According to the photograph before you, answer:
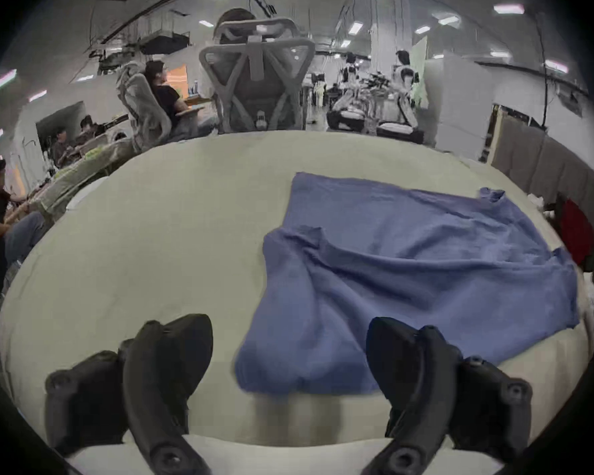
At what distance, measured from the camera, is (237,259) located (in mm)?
211

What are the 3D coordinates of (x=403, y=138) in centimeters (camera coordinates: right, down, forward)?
(153.5, -140.5, 221.6)

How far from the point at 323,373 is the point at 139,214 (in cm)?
40.4

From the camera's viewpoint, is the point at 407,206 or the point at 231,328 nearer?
the point at 231,328

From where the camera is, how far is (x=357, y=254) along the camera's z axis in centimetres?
19.5

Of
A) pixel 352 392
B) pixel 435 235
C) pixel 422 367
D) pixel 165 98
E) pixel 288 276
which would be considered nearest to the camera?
pixel 422 367

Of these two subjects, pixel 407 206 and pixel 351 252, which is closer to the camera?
pixel 351 252

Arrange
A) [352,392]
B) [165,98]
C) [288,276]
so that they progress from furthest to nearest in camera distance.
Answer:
[165,98], [288,276], [352,392]

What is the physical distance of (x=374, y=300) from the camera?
0.17 m

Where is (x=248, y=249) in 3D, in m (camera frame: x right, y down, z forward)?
(-0.058, 0.014, 0.223)

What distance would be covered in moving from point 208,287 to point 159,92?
1629 mm

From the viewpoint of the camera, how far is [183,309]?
0.16 meters

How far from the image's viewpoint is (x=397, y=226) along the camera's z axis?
24.8 centimetres

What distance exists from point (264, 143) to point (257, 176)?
29.2 cm

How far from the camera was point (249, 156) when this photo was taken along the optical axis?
19.27 inches

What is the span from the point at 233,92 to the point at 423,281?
1029mm

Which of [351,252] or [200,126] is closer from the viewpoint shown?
[351,252]

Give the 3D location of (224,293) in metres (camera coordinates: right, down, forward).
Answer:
(-0.072, 0.056, 0.177)

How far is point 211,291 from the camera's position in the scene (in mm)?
177

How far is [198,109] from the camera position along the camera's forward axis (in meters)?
1.08

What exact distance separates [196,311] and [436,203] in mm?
405

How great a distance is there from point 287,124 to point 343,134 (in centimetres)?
39.6

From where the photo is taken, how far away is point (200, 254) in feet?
0.71
